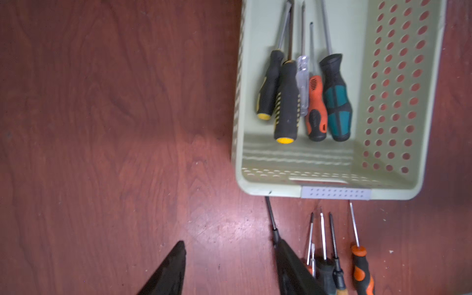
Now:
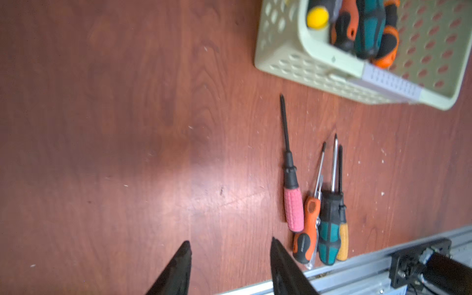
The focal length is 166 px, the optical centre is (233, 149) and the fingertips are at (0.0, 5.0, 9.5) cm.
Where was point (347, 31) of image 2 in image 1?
[320, 127]
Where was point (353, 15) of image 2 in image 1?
[323, 114]
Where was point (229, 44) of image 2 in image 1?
[214, 155]
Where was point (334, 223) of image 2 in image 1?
[329, 291]
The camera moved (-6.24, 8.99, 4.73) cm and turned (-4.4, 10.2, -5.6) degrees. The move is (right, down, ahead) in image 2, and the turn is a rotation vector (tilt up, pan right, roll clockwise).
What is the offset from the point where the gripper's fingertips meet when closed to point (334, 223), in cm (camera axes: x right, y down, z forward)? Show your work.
Match in image 1: (329, 291)
Lens distortion: small
With the camera's turn undone = (329, 291) rotated by (4.4, -10.2, 5.6) degrees = (277, 267)
Parallax in x = 277 - 334 = -57 px
Pixels from centre = 277 - 233 = 44 px
Depth = (focal length * move right - pixels from centre * move ahead) / parallax = (166 * (-6.24) - 44 * 4.73) / (-57) = (-1035.84 - 208.12) / (-57) = -1243.96 / (-57) = 21.8 cm
Right of the camera: about 13.3 cm
Down from the camera: about 9.1 cm
Offset = (right, down, depth) - fingertips = (13.3, 9.1, 21.8) - (0.0, 5.0, 9.5) = (13.3, 4.1, 12.3) cm
Between the fingers? no
